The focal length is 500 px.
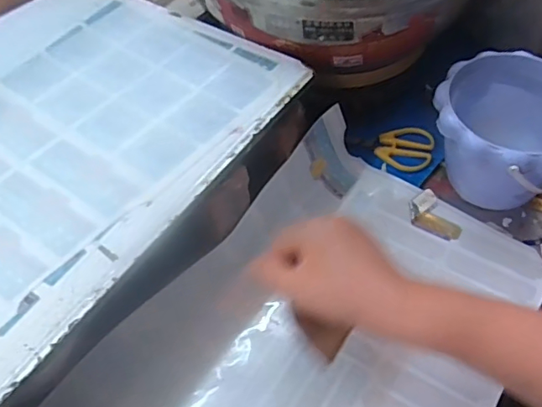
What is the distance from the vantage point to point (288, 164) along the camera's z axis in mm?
496

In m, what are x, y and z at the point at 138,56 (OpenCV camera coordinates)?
(-0.115, -0.132, 0.527)

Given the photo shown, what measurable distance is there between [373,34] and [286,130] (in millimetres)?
116

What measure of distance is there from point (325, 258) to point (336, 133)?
0.691 ft

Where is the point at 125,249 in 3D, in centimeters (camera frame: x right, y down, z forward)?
(-10.1, 3.7, 39.4)

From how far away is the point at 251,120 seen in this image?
451mm

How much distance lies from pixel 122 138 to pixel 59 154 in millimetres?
50

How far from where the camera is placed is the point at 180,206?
1.342 feet

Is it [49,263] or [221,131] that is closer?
[49,263]

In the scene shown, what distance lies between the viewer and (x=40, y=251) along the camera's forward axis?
0.405 m

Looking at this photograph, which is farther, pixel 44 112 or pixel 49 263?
pixel 44 112

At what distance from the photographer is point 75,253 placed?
1.309 ft

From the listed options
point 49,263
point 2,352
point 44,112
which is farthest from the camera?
point 44,112

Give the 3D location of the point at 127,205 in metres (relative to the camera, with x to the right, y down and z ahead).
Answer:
(-0.104, 0.005, 0.419)

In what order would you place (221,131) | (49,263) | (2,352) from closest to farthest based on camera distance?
1. (2,352)
2. (49,263)
3. (221,131)

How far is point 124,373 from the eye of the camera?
0.457 metres

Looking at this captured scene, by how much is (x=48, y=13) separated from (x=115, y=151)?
0.704ft

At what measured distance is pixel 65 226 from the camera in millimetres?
415

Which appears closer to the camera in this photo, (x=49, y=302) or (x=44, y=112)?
(x=49, y=302)

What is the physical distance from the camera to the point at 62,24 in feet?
1.883

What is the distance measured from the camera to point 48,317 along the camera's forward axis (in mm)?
368

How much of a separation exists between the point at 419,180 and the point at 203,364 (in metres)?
0.302

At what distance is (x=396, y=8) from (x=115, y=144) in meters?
0.266
